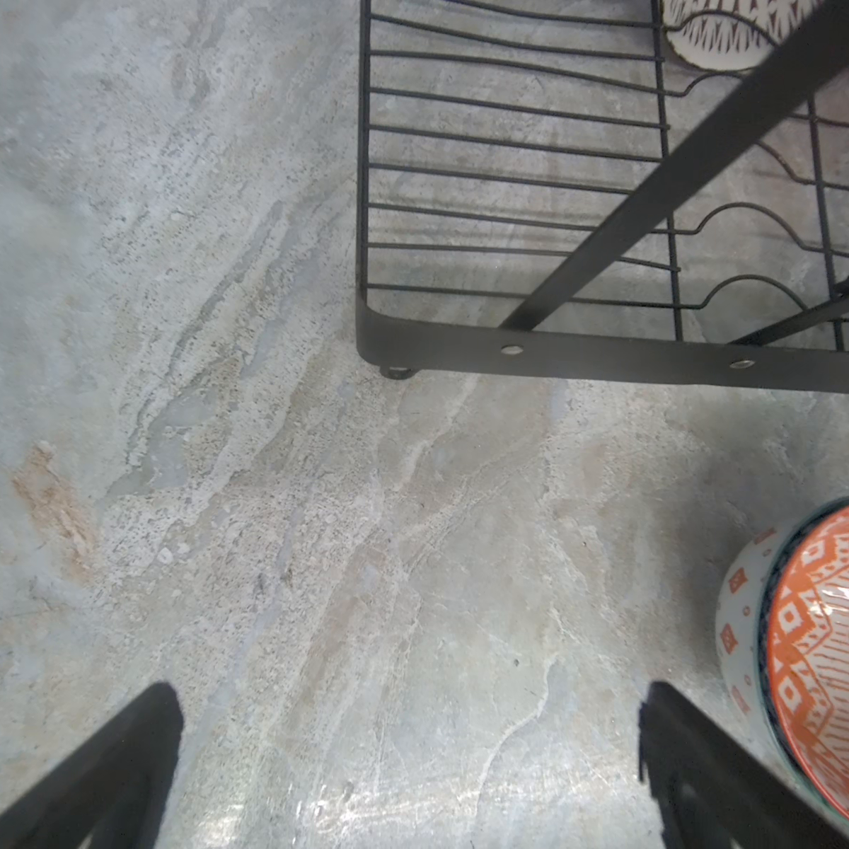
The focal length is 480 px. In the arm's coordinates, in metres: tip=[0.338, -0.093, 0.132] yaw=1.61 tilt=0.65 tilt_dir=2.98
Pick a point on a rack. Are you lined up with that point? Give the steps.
Rack: at (825, 222)
Going straight down, the gripper lands at: (372, 600)
Offset right in the picture ≈ 0.255 m
Offset up in the picture ≈ 0.188 m
Picture right, in the arm's axes = (cos(yaw), sin(yaw)) = (cos(1.61), sin(1.61)) = (-0.039, 0.999)
Picture up, in the arm's axes = (-sin(yaw), cos(yaw)) = (-0.999, -0.039)
Move = offset right · picture right + offset up · picture up = 0.255 · (-0.039, 0.999) + 0.188 · (-0.999, -0.039) = (-0.198, 0.247) m
Goal = tip + move = (0.338, -0.093) + (-0.198, 0.247) = (0.140, 0.154) m
Length of the move = √((-0.198)² + 0.247²) = 0.317 m
Lined up (within 0.02 m)? 0.317 ≥ 0.02, so no
